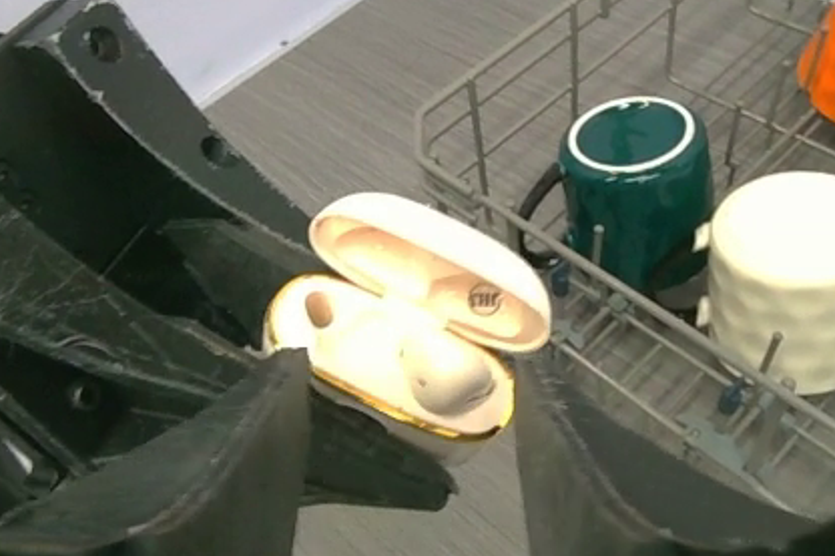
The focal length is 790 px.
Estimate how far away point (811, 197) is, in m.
0.39
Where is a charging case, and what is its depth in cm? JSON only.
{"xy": [412, 267], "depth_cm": 15.7}
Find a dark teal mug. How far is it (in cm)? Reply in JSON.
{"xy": [631, 171], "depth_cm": 41.1}
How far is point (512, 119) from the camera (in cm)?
62.8
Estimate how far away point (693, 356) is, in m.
0.46
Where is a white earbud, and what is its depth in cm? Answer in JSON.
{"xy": [448, 374], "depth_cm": 14.8}
